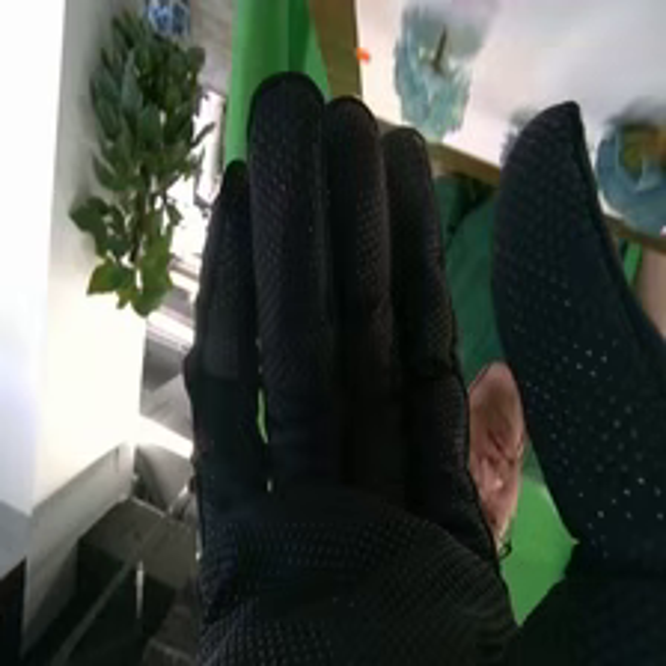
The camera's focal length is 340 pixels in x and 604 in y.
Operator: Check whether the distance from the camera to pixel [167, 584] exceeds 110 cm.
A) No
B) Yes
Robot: B)
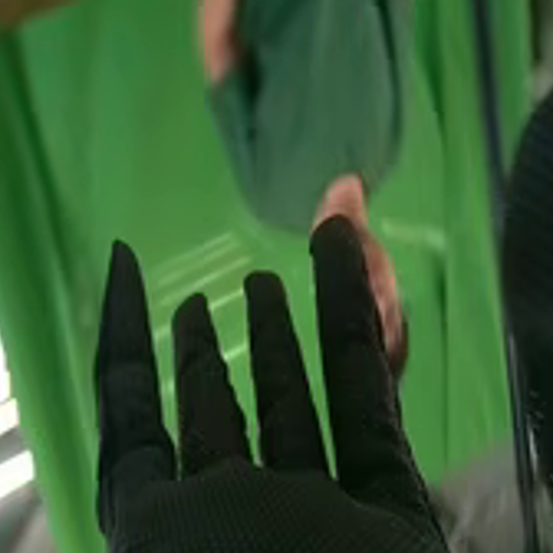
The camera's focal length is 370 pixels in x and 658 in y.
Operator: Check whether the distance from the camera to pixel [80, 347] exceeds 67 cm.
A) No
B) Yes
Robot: B)
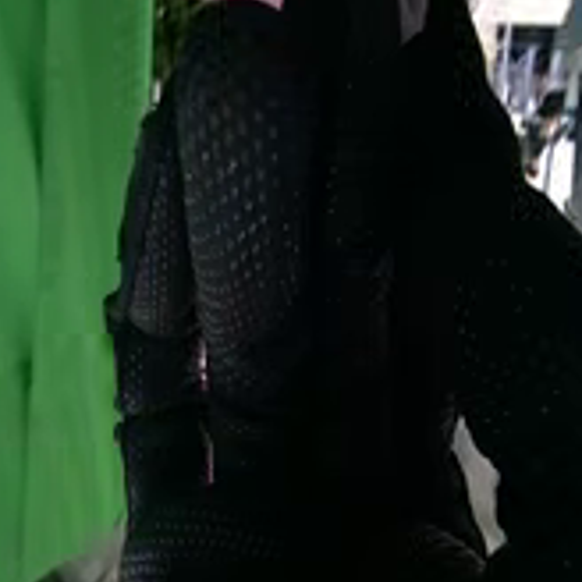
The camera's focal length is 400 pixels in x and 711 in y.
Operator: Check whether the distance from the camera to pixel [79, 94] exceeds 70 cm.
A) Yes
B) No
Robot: A)
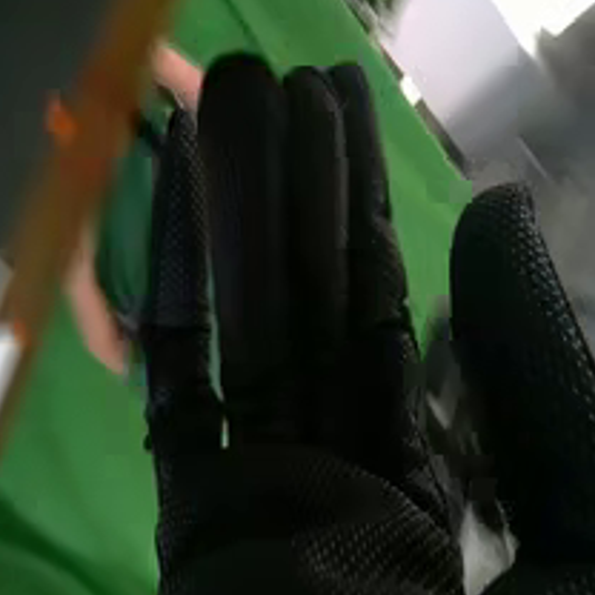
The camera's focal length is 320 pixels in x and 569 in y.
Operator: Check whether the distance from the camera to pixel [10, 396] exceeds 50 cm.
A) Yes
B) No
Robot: B)
